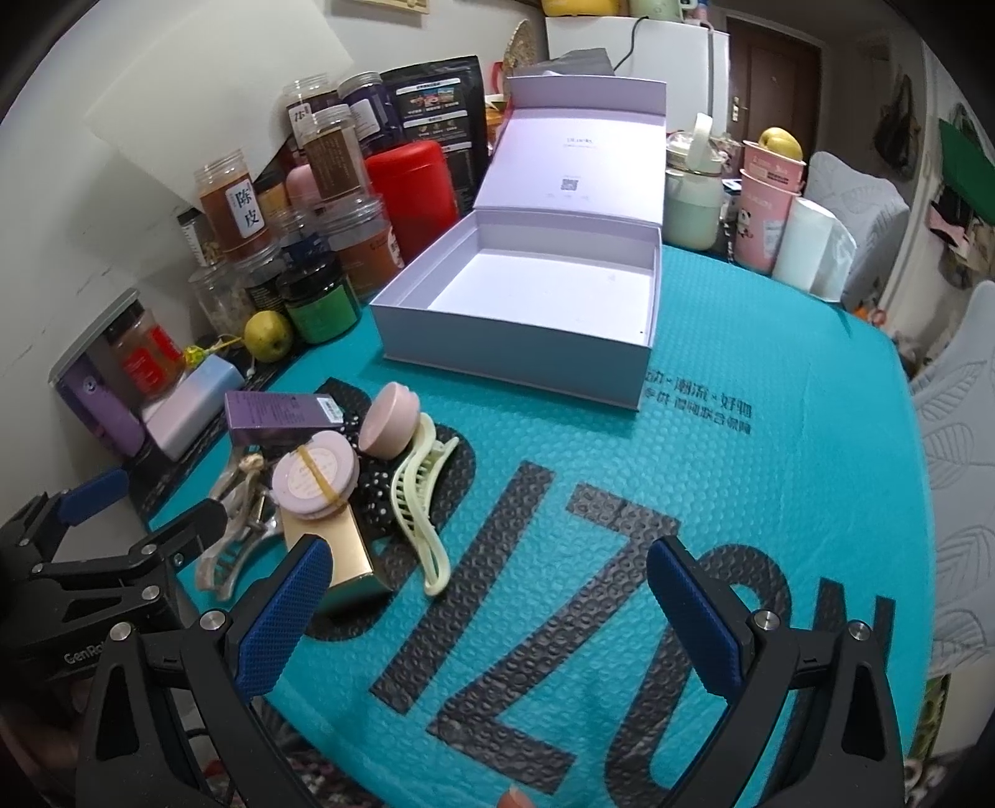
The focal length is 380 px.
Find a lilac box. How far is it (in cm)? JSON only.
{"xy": [540, 290], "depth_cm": 37.5}
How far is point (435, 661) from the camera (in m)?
0.17
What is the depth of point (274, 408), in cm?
24.8
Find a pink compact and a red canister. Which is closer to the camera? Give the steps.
Pink compact: at (392, 419), depth ≈ 22.2 cm
Red canister: at (412, 181), depth ≈ 35.9 cm
Compare the depths: 22.2 < 35.9
Closer to the camera: pink compact
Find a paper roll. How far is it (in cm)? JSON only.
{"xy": [796, 268], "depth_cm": 33.9}
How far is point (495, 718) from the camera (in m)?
0.15
